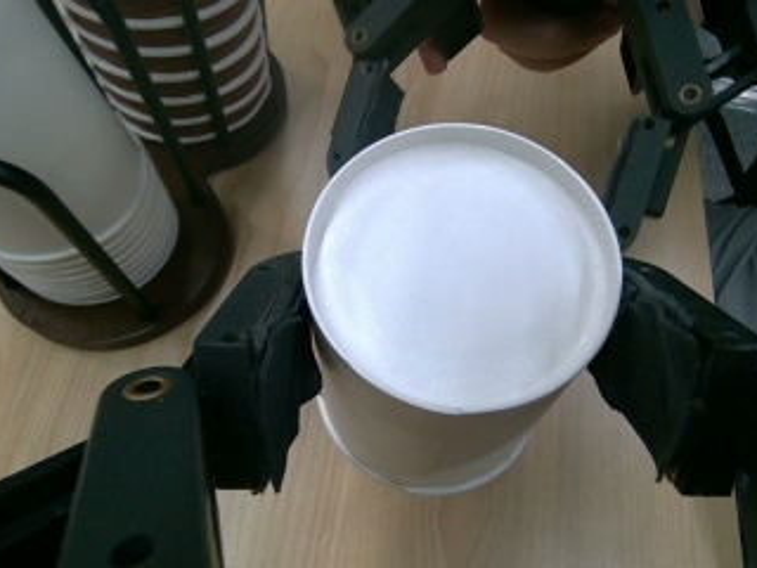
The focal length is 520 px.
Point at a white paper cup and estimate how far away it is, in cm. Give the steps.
Position in the image: (464, 263)
Endpoints: (318, 205), (561, 390)
Span in the image = √((561 − 318)² + (390 − 205)²) = 305 px
True span ≈ 5.2 cm
Depth = focal length × true span / span in the image = 520 × 5.2 / 305 = 8.9 cm
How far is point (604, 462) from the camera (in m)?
0.239
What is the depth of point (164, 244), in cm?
23.8
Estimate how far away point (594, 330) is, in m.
0.085
